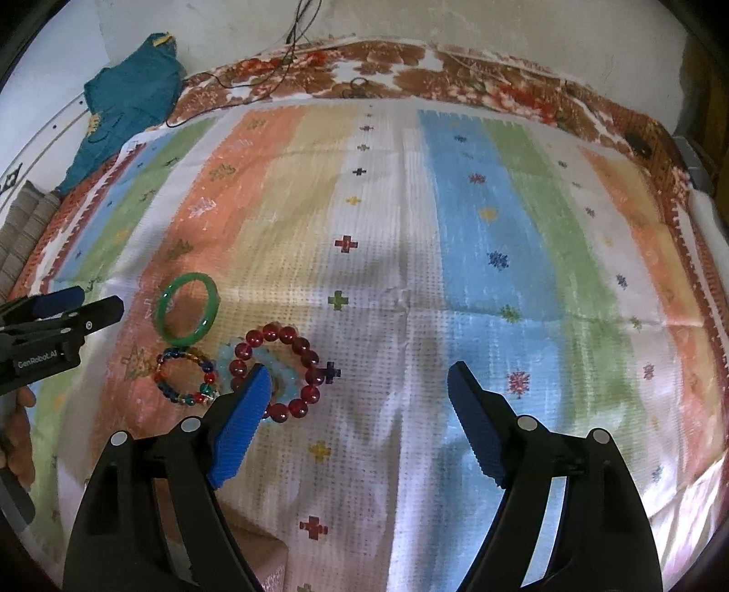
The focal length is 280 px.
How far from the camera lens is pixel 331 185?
293 millimetres

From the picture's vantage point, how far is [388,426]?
174mm

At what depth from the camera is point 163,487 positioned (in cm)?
14.5

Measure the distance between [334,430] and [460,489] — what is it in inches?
3.84

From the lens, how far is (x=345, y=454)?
165 mm

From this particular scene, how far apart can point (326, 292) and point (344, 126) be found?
29.4 cm

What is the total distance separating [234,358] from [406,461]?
14.8cm

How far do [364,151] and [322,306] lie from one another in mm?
227

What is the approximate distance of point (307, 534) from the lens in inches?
5.35

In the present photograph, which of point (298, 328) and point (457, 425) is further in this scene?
point (298, 328)

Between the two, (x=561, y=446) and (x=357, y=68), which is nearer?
(x=561, y=446)

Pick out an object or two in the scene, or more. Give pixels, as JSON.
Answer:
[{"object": "bangle", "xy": [187, 310]}, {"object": "red bracelet", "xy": [278, 369]}]

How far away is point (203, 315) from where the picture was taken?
22.1cm

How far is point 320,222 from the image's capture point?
0.264 metres

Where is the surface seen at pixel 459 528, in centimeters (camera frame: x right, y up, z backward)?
(6.4, -15.6, -13.3)

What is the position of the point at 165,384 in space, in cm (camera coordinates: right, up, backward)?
(-17.3, -7.5, -19.0)

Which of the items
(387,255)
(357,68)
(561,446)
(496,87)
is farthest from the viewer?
(357,68)

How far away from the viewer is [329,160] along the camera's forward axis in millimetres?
319
